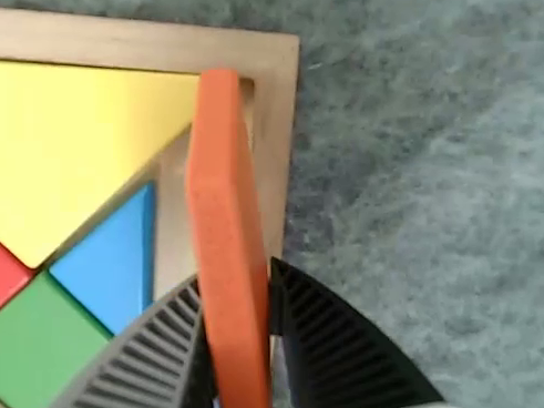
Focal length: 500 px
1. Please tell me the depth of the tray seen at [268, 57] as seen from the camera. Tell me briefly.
About 11.7 centimetres from the camera.
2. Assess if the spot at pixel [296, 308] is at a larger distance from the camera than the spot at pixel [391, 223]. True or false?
false
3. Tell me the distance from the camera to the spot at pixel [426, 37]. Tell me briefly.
It's 12.3 centimetres away.
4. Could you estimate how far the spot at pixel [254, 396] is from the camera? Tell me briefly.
Estimated at 9.9 centimetres.
